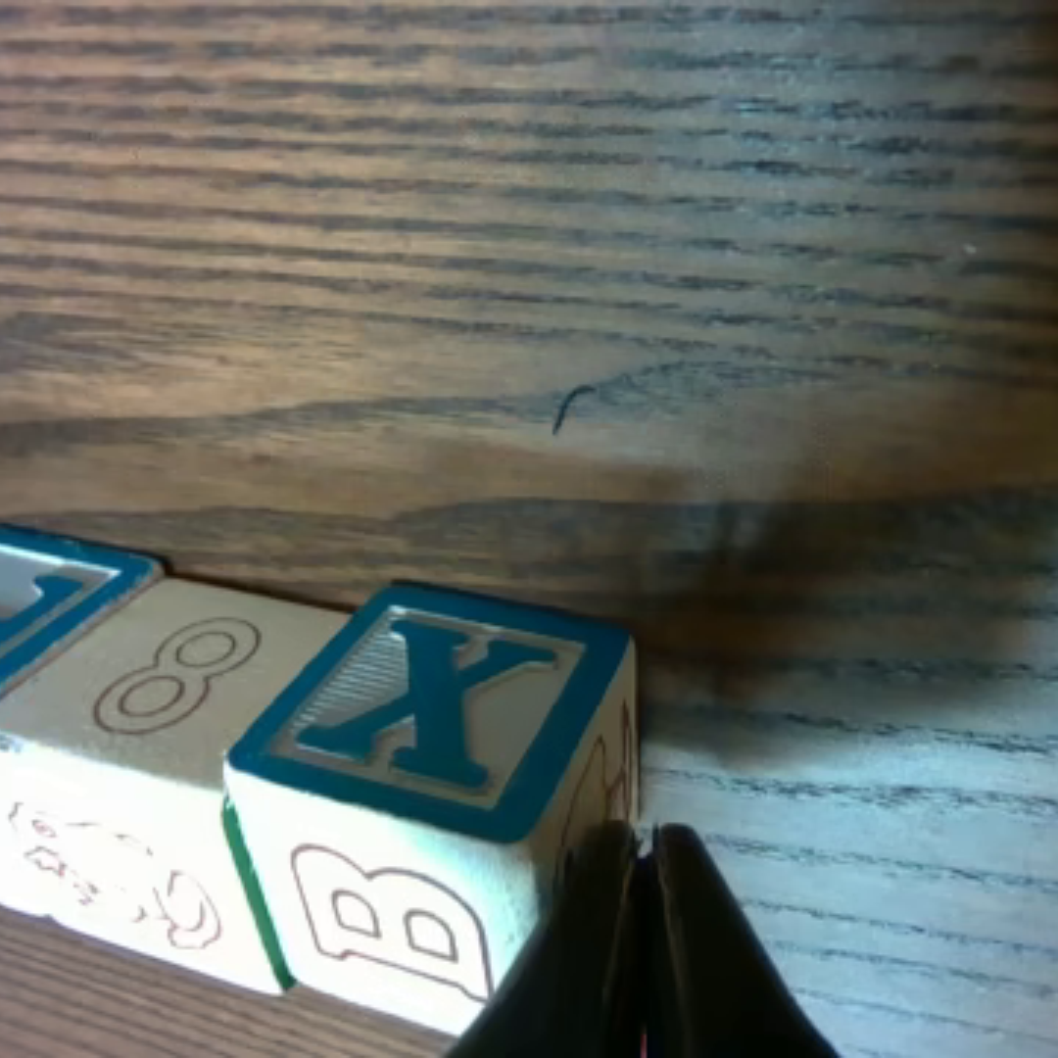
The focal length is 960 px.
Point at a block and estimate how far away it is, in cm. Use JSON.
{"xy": [433, 759], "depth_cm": 8.5}
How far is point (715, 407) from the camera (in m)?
0.085
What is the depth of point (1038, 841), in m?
0.097
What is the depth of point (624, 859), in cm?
8.3
